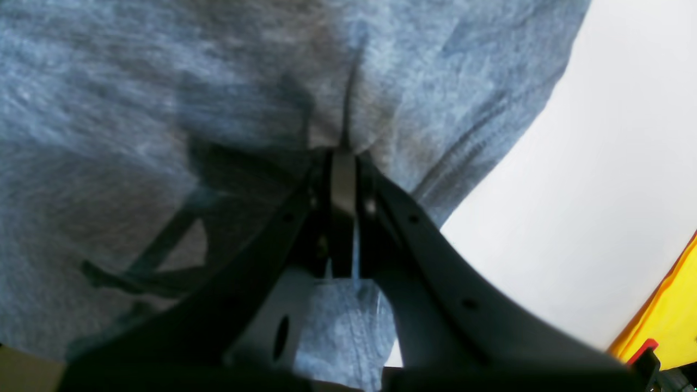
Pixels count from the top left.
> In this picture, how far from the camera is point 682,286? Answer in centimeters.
Its depth is about 25.4 centimeters.
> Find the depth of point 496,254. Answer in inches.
Approximately 7.2 inches.
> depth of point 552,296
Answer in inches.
Looks like 8.6 inches.
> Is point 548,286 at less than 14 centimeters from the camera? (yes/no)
no
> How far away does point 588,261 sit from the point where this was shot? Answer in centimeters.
About 20.8 centimeters.
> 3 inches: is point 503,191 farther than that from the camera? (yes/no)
yes
